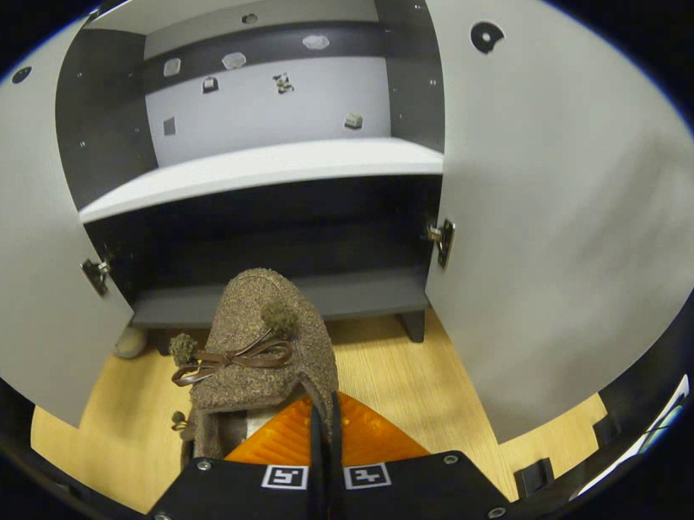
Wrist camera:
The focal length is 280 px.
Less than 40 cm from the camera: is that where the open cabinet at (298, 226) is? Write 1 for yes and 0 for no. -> 0
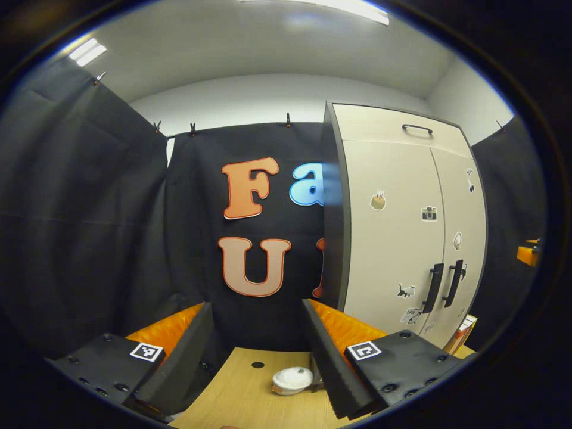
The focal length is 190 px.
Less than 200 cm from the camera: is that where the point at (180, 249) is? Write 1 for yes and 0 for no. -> 1
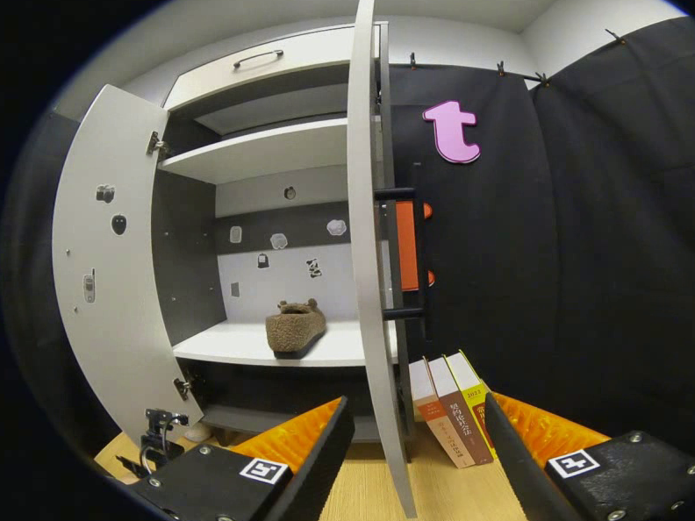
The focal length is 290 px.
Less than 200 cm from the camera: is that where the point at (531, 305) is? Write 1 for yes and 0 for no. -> 1
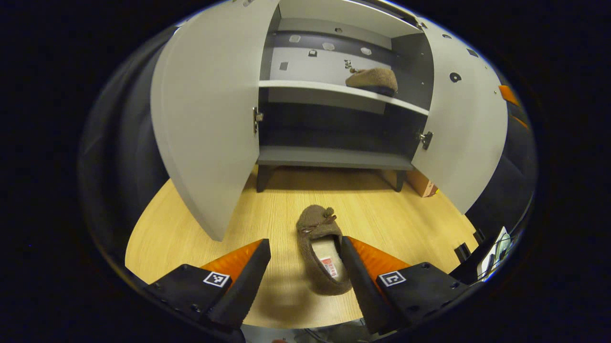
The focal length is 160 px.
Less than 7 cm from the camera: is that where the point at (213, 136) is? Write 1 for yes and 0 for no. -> 0
